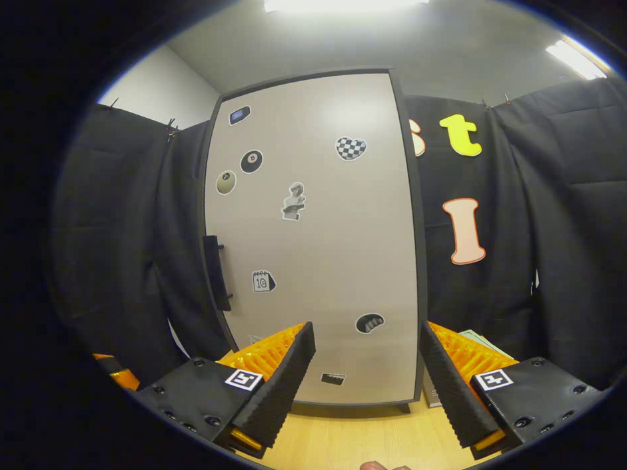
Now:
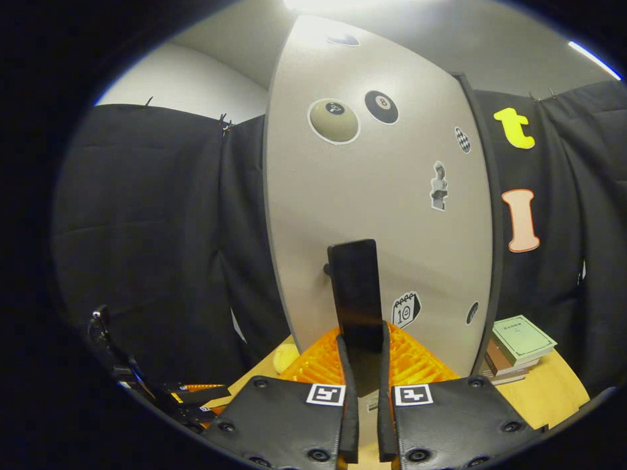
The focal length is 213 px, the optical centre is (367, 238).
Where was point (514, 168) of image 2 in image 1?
[456, 176]
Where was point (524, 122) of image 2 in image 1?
[471, 128]
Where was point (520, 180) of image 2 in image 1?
[462, 188]
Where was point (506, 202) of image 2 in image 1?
[447, 212]
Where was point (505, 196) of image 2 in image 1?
[446, 206]
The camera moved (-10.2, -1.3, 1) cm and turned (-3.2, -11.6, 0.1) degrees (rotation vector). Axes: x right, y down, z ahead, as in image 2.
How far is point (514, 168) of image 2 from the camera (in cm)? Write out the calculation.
Match in image 1: (456, 176)
Lens distortion: too large to triangulate
Depth ~ 70.1 cm
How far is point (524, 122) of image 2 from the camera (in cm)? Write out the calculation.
Match in image 1: (471, 128)
Lens distortion: too large to triangulate
Depth ~ 66.8 cm
